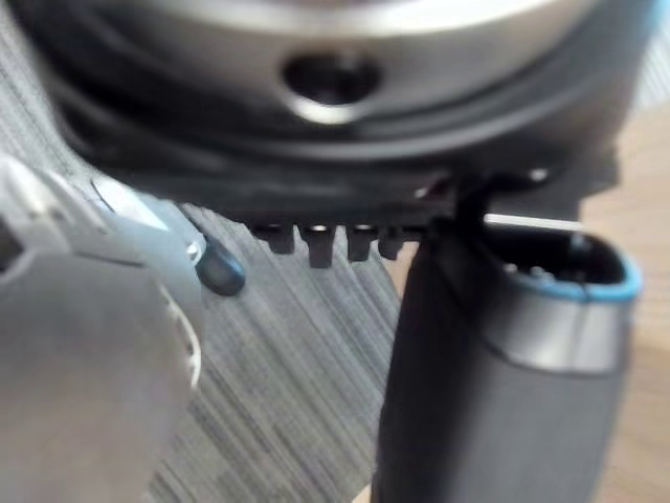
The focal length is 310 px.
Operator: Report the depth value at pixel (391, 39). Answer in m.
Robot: 0.036 m
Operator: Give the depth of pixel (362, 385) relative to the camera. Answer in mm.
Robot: 642 mm
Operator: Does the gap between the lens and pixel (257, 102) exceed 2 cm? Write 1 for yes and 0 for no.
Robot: 1
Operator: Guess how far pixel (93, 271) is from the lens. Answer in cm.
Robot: 10.5 cm
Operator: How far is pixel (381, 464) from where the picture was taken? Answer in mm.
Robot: 71 mm
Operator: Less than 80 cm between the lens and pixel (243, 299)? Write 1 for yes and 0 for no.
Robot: 1
